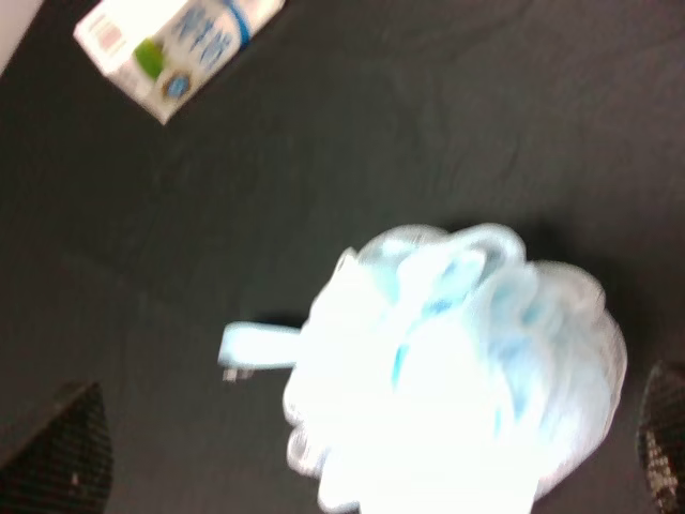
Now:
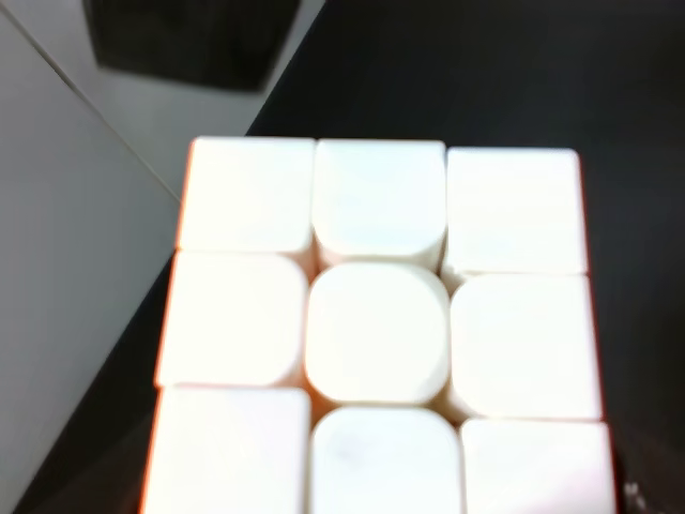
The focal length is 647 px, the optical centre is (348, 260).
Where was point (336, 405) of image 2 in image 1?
moved
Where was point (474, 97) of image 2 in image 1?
out of view
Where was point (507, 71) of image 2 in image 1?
out of view
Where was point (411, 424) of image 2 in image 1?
moved
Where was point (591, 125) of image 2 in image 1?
out of view
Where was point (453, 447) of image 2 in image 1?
moved
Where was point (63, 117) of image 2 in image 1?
out of view
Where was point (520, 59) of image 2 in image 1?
out of view
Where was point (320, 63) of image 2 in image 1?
out of view
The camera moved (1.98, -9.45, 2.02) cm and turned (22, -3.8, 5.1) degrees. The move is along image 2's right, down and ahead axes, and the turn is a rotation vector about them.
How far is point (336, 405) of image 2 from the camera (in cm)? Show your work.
Match in image 1: it moved, so can't triangulate
Depth ≈ 8.3 cm
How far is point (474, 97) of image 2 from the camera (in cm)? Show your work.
Match in image 1: out of view, so can't triangulate
Depth ≈ 54.3 cm
